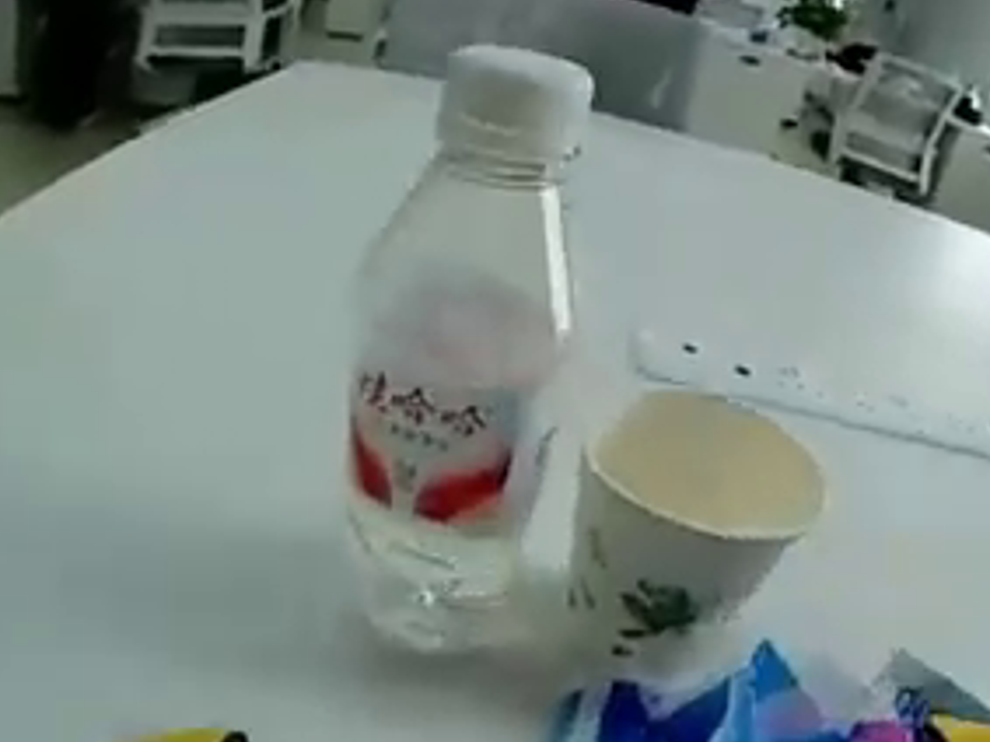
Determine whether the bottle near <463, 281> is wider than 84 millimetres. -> no
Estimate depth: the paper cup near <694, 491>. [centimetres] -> The paper cup near <694, 491> sits about 22.8 centimetres away.
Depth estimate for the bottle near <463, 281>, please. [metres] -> About 0.158 metres.
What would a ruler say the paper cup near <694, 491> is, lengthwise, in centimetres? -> Best guess, 9.4 centimetres.
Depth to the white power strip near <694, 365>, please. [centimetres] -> 41.3 centimetres.
